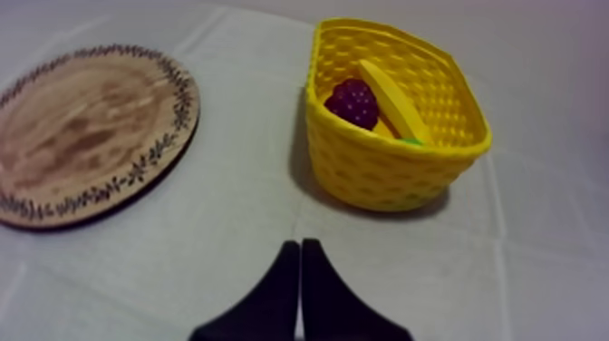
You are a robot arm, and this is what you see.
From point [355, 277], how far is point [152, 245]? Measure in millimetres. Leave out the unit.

172

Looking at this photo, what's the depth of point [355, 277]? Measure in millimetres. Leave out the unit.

286

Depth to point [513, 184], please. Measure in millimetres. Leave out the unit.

412

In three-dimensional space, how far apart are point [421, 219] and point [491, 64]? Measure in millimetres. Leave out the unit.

404

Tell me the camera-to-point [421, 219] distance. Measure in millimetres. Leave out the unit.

343

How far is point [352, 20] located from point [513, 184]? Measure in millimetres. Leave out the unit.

293

